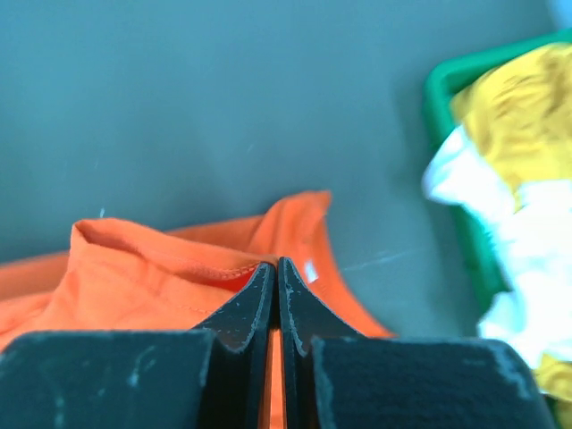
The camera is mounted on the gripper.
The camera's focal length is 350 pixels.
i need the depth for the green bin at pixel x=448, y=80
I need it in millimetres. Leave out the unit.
310
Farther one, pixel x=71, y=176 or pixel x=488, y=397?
pixel x=71, y=176
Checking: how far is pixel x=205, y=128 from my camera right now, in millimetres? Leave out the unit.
365
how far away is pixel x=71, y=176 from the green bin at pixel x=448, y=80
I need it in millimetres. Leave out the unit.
384
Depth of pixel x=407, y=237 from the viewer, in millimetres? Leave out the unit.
354
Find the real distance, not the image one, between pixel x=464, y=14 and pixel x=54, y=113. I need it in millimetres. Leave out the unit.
451
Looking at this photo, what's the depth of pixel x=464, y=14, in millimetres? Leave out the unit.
369
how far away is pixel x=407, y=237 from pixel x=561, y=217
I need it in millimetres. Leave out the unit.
129
